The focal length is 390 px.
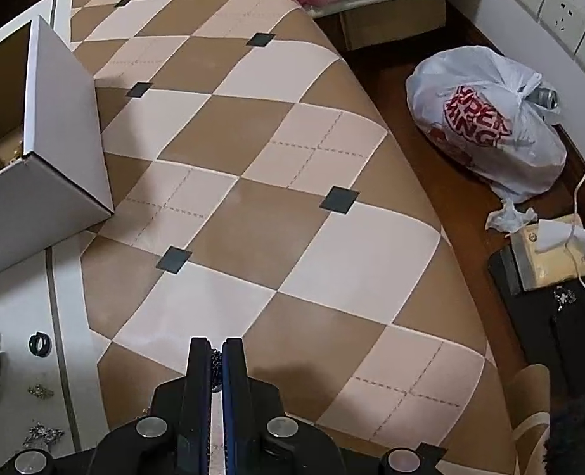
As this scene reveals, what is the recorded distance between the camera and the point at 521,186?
0.580 meters

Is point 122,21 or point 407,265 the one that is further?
point 122,21

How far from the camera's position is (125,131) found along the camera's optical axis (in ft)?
0.702

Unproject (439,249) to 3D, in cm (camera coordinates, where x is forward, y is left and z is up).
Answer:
(16.9, -6.7, -0.5)

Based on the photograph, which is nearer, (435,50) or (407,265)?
(407,265)

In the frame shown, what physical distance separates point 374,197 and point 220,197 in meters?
0.075

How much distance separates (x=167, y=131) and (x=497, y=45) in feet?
2.384

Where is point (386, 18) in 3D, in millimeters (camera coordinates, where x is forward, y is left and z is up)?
(624, -189, 396)

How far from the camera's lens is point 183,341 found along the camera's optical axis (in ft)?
0.554

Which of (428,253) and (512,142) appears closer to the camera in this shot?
(428,253)

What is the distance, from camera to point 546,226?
50.2 cm

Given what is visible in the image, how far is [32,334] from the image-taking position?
0.584ft

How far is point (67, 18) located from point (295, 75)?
24.0cm

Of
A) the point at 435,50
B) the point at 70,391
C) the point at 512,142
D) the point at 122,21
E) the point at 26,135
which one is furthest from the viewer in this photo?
the point at 435,50

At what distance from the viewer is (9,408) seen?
0.164 metres

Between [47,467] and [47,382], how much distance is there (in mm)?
144

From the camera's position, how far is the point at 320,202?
183 mm

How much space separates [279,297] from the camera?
171 millimetres

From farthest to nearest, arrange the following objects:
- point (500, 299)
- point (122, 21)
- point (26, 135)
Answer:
point (500, 299) → point (122, 21) → point (26, 135)

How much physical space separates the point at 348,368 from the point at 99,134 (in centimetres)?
19.2

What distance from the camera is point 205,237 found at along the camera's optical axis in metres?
0.184

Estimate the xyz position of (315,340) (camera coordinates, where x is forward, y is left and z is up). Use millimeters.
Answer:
(163, -11, -43)

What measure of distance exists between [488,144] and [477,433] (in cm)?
47.8
